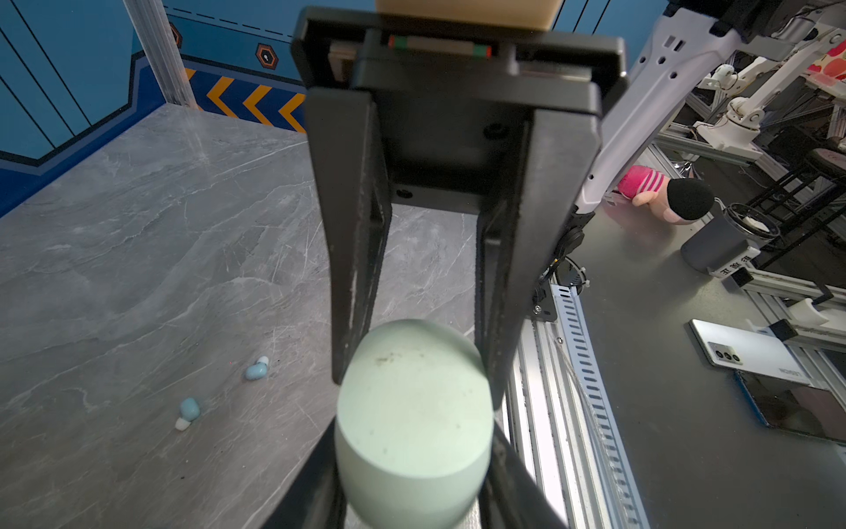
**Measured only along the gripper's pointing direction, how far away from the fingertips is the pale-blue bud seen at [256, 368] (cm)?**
~18.6 cm.

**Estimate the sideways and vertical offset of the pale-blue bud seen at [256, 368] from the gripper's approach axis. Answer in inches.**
6.7 in to the left, 6.4 in down.

